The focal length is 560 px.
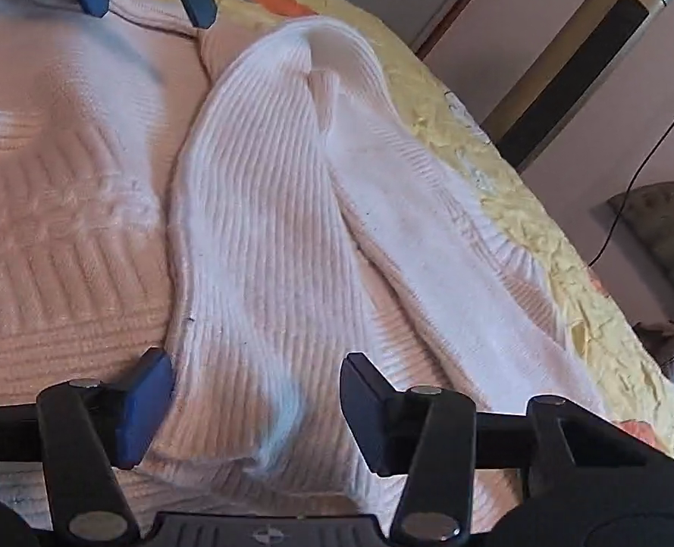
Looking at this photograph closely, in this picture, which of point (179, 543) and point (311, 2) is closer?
point (179, 543)

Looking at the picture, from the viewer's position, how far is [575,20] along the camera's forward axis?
91.6cm

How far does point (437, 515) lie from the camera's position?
6.4cm

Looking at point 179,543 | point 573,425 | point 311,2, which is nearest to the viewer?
point 179,543

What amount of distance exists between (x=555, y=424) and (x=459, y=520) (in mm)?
32

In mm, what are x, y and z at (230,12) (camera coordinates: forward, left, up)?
(483, 96, 244)

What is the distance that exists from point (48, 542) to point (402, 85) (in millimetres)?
688

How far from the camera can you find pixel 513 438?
0.095 meters

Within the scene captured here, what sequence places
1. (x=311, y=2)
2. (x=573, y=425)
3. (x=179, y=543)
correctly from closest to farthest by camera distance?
(x=179, y=543) → (x=573, y=425) → (x=311, y=2)

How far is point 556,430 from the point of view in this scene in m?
0.084

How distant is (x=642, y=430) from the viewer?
46.4cm

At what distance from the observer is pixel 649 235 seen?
49.21 inches

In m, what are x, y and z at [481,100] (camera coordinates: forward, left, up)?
(1.526, -0.422, 0.483)

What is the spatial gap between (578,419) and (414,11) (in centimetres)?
156.7

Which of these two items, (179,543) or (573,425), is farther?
(573,425)

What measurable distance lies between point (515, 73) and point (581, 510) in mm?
1572

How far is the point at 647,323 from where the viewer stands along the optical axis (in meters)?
1.261

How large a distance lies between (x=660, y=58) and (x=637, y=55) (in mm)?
64

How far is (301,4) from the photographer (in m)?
0.652

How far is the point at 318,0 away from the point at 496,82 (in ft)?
3.021

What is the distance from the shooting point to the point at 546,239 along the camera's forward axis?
25.40 inches

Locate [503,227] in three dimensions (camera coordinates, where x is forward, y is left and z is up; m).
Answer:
(0.562, -0.172, 0.045)
